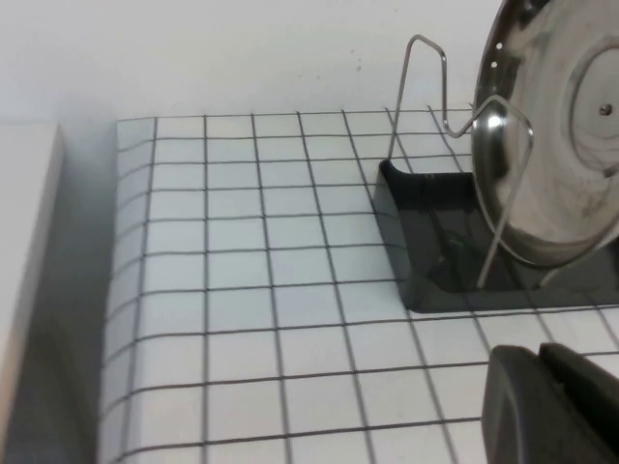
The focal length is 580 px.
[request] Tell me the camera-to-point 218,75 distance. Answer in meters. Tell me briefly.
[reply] That's 0.579 m.
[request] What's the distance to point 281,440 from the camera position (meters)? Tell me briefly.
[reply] I'd estimate 0.346 m.
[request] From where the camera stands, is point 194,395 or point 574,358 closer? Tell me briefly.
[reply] It looks like point 574,358 is nearer.
